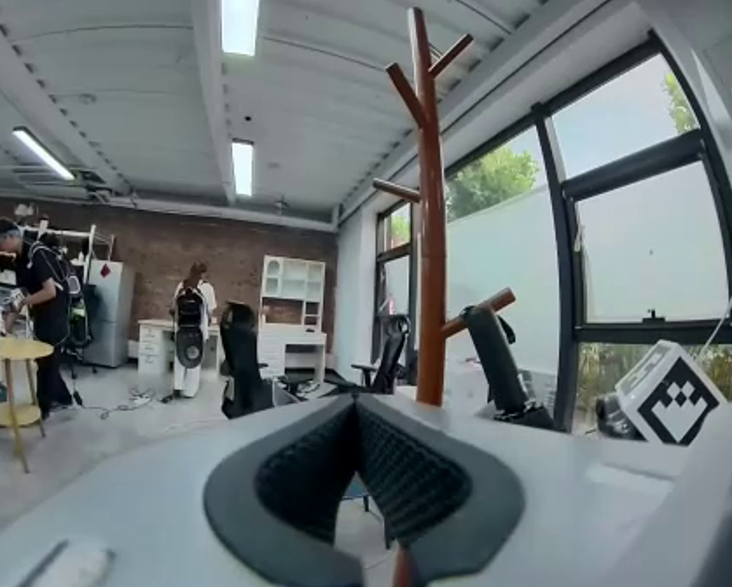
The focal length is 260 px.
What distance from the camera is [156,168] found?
9.440ft

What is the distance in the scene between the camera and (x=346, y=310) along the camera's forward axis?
4359 millimetres

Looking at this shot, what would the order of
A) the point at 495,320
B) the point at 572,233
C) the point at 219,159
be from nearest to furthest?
the point at 495,320 < the point at 572,233 < the point at 219,159

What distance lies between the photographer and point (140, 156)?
252.8 cm

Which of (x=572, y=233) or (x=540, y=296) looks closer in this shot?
(x=572, y=233)

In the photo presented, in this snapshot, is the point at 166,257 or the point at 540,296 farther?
the point at 166,257

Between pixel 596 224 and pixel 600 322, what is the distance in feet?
1.944

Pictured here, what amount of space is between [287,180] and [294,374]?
3.172 m

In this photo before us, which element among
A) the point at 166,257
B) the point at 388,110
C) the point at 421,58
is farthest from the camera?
the point at 166,257

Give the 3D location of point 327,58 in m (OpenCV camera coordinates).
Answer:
(-0.284, -1.754, 1.525)

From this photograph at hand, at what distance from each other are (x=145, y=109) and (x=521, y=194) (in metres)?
3.583

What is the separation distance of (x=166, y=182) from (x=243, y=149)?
7.531ft

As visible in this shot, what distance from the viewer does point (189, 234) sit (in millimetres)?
3878

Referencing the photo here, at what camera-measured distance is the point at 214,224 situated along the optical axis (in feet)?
13.245

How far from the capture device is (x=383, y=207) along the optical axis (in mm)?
3888

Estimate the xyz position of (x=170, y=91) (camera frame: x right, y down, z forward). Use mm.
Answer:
(-1782, -1796, 1643)

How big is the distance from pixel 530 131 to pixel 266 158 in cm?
289.8

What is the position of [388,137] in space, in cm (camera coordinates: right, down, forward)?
(25.2, -168.3, 254.7)

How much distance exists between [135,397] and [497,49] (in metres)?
4.674

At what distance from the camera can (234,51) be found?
3.542 ft

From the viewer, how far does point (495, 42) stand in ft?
4.214

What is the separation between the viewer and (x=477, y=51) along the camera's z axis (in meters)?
1.388

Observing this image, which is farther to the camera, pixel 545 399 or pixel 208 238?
pixel 208 238
